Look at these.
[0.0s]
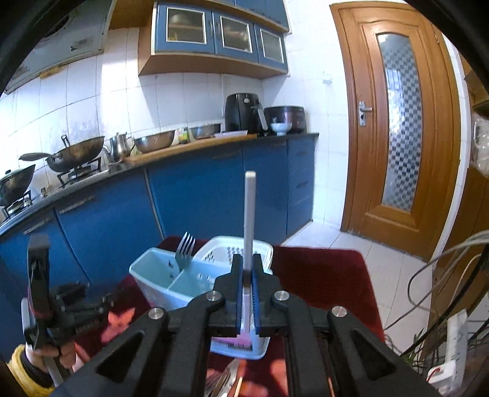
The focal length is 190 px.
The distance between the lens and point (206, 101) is 118 centimeters.
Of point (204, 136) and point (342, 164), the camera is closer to point (204, 136).
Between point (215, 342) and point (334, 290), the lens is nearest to point (215, 342).
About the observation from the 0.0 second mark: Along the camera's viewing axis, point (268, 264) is 30 centimeters out.
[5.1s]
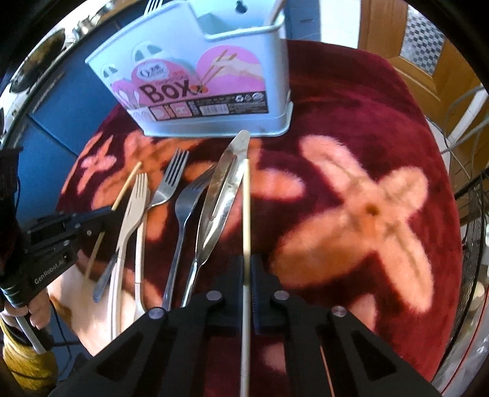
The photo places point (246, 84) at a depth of 12 centimeters.
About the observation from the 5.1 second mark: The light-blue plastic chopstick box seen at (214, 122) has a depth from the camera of 16 centimeters.
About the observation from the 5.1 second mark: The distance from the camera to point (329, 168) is 14 centimeters.
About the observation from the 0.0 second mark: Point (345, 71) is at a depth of 92 centimeters.
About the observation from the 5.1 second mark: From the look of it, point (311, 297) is 11 centimeters from the camera.
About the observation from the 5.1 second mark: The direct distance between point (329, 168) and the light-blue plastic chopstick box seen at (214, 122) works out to 11 centimeters.
